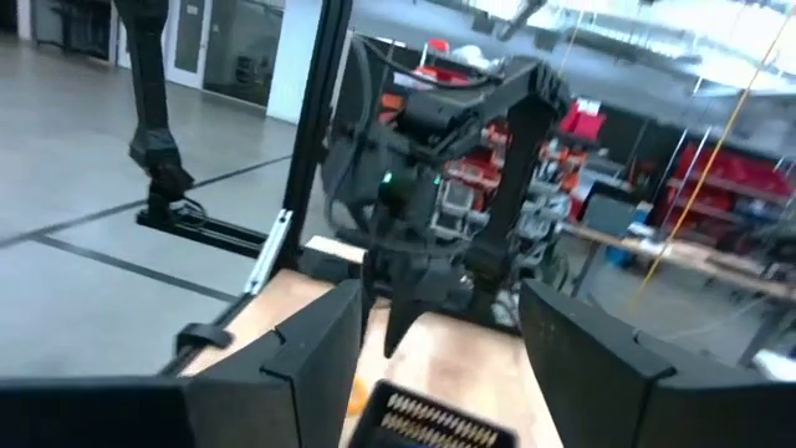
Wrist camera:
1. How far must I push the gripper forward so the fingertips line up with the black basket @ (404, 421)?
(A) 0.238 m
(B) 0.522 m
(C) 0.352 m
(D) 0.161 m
A
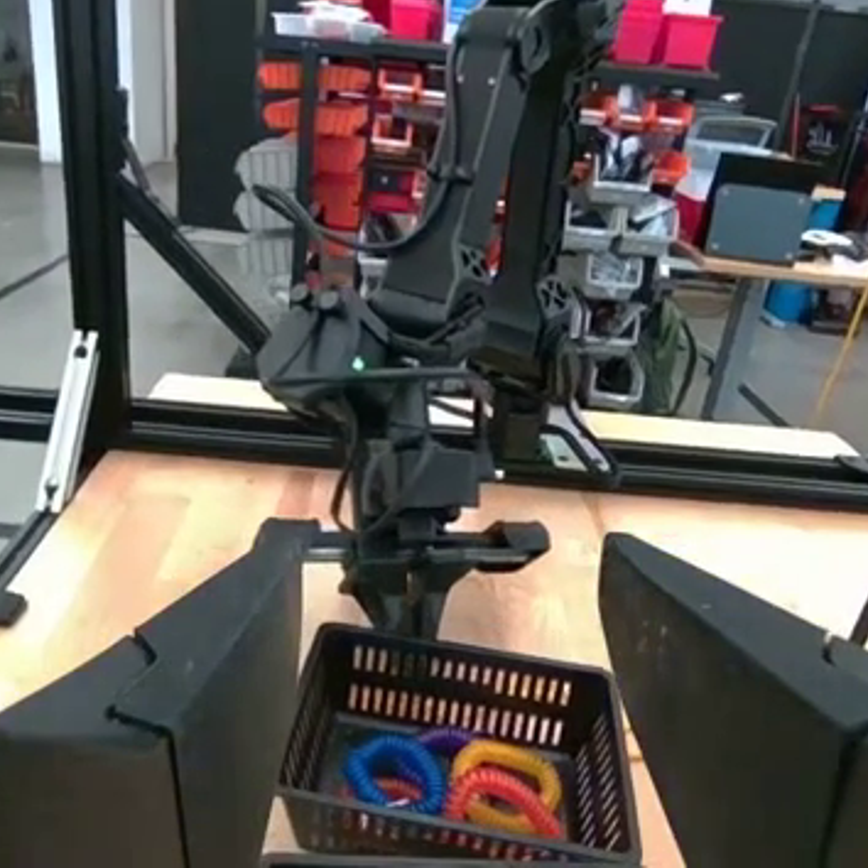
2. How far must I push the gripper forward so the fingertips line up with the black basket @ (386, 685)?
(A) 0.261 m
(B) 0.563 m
A
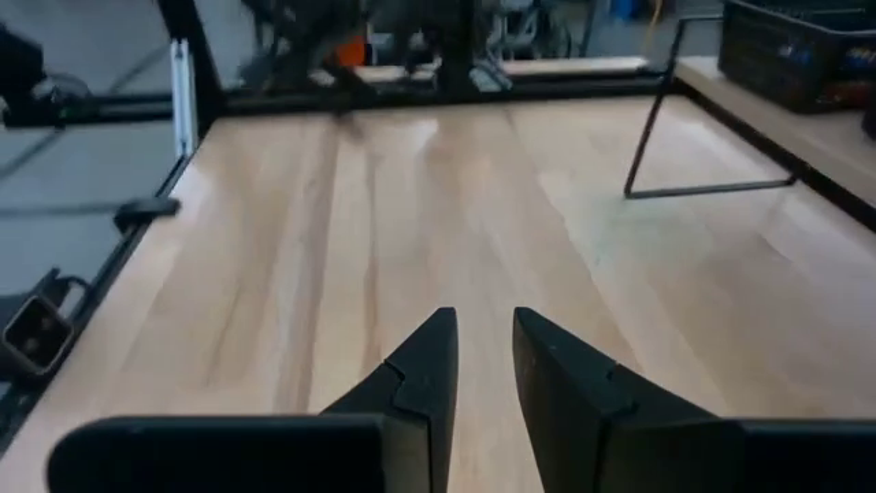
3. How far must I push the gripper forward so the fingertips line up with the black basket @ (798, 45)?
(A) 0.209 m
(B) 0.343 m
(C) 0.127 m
A
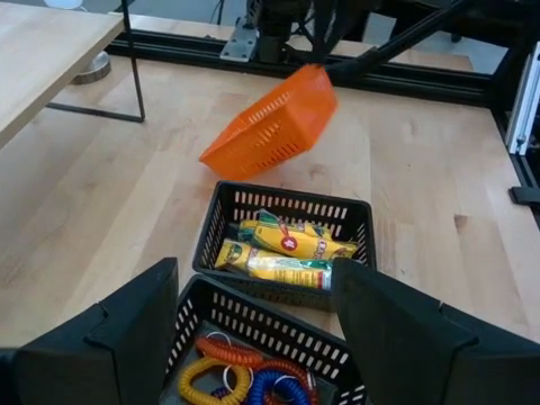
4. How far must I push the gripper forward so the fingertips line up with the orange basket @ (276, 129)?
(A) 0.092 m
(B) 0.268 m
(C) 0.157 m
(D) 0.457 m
B
